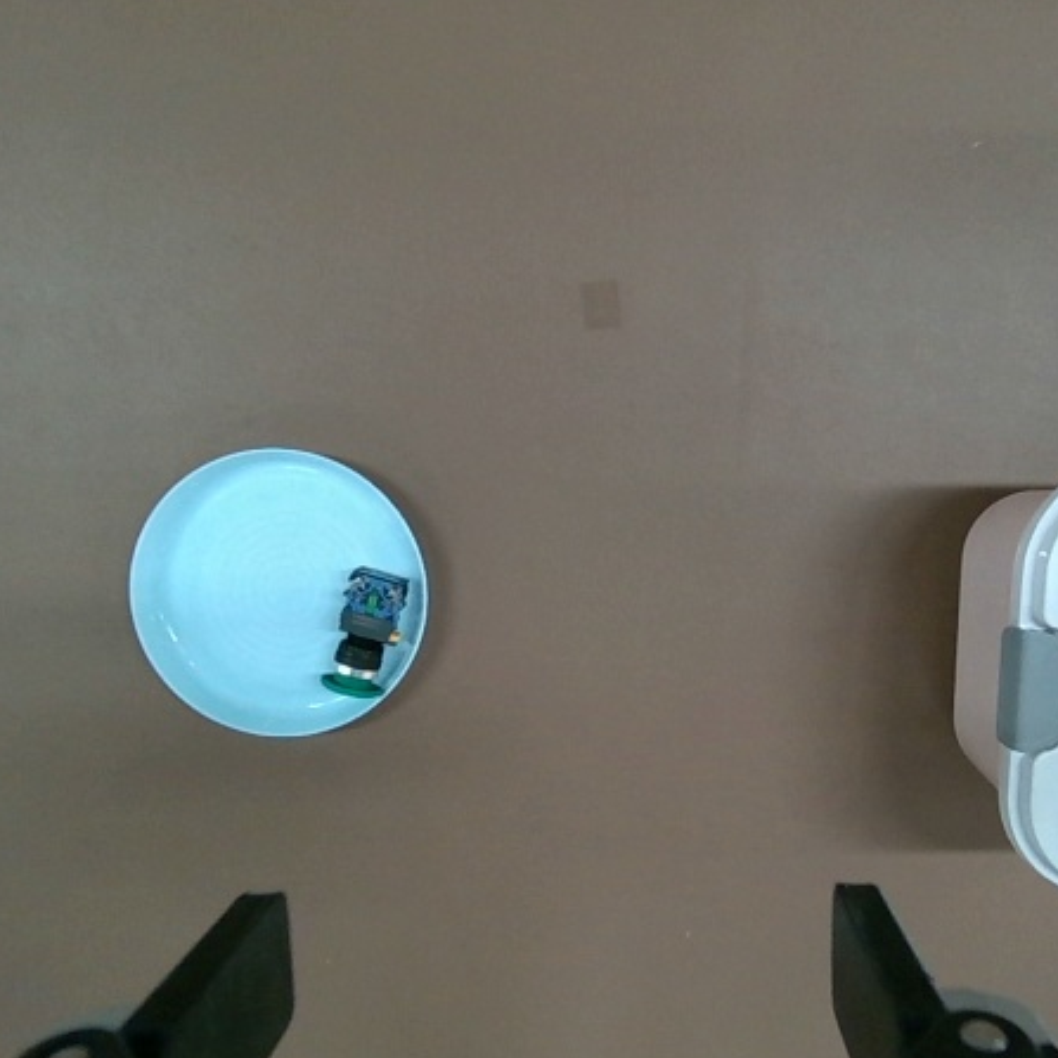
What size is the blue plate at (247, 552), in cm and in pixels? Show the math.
Physical size ≈ 18.6 cm
Opposite edges: (131, 592), (427, 592)
Size in the image = 427 - 131 = 296 px
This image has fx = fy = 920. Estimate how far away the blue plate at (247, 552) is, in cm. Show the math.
Distance = focal length · physical size / size in the image = 920 · 18.6 / 296 = 57.8 cm
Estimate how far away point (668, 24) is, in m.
0.571
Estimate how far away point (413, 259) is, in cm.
57.8
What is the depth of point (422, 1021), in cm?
63.8
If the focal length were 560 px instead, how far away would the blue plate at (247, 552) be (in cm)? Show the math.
Distance = focal length · physical size / size in the image = 560 · 18.6 / 296 = 35.2 cm
